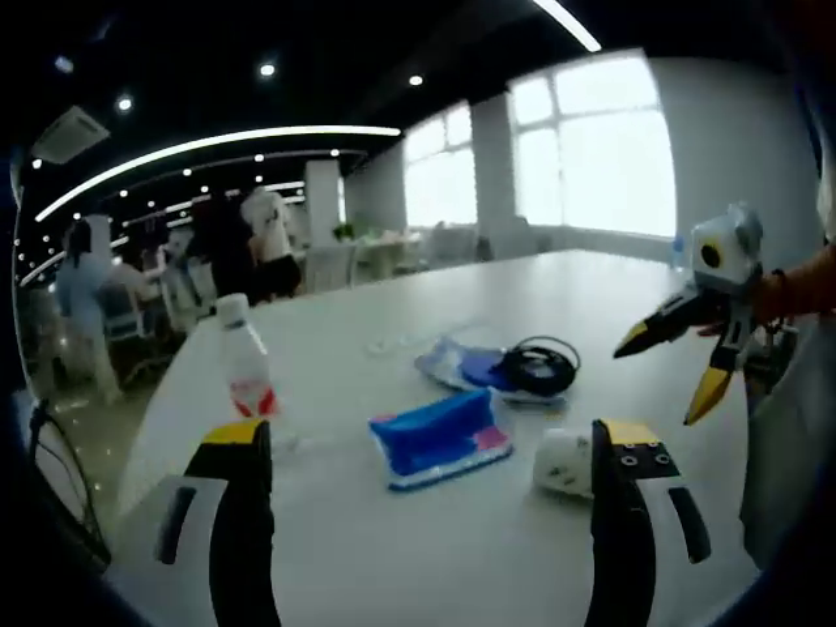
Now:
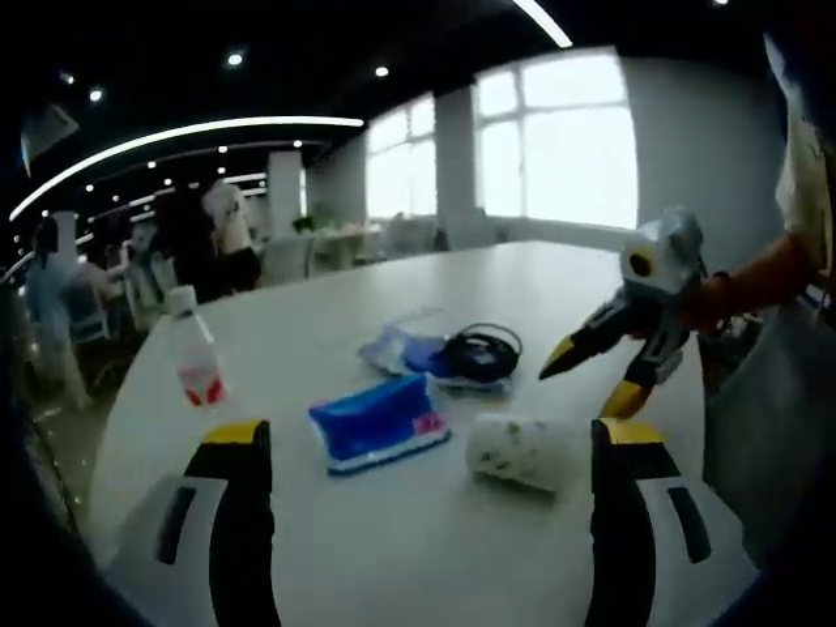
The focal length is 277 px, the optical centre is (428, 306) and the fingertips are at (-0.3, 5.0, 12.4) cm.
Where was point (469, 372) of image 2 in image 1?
[530, 386]
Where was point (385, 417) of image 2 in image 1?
[449, 432]
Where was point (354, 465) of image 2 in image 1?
[417, 481]
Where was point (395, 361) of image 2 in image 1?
[453, 373]
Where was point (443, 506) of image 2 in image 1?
[508, 521]
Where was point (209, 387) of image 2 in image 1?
[261, 399]
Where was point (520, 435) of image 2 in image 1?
[587, 450]
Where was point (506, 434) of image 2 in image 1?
[575, 449]
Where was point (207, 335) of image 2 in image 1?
[260, 346]
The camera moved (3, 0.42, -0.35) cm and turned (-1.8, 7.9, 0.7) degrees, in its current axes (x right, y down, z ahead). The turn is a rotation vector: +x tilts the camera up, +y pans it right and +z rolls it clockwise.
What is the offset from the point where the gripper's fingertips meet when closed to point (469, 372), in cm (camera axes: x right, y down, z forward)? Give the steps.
Match in image 1: (530, 386)
Lens distortion: too large to triangulate
Estimated depth ≈ 33.7 cm
Right of the camera ≈ 5.1 cm
Down from the camera ≈ 8.4 cm
From the fingertips = (right, down, depth) − fingertips = (5.1, 8.4, 33.7) − (-0.3, 5.0, 12.4) = (5.4, 3.4, 21.3) cm
Is that point where the fingertips would close? no
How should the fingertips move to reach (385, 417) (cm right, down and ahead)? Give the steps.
Match in image 1: (449, 432)
Lens distortion: too large to triangulate
Estimated depth ≈ 26.4 cm
Right of the camera ≈ -4.3 cm
Down from the camera ≈ 11.3 cm
From the fingertips = (right, down, depth) − fingertips = (-4.3, 11.3, 26.4) − (-0.3, 5.0, 12.4) = (-4.0, 6.3, 14.0) cm
Is that point where the fingertips would close? no
